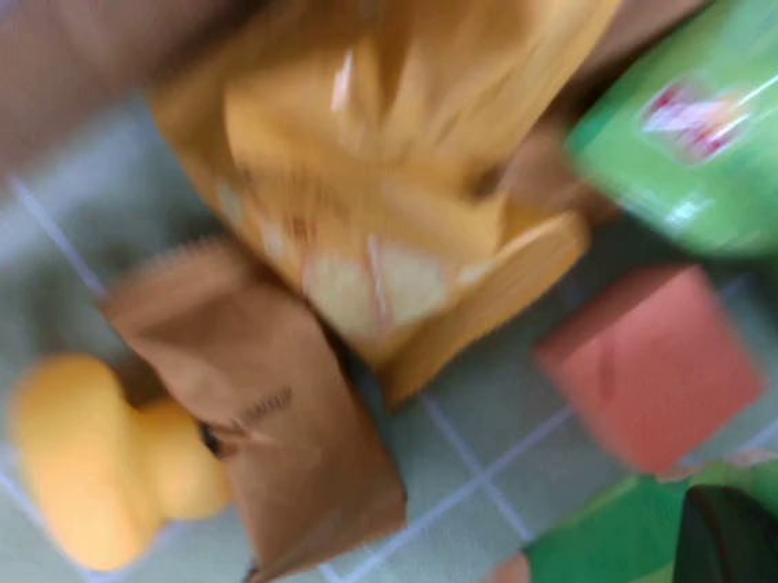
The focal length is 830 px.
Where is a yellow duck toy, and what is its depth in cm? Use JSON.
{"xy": [86, 455], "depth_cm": 18.7}
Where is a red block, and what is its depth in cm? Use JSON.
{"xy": [650, 363], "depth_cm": 20.7}
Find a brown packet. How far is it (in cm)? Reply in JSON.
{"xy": [266, 414], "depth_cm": 19.1}
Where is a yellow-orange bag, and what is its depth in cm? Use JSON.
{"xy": [390, 206], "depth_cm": 18.0}
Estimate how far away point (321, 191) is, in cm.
18.1
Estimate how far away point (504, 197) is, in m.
0.186
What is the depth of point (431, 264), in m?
0.187
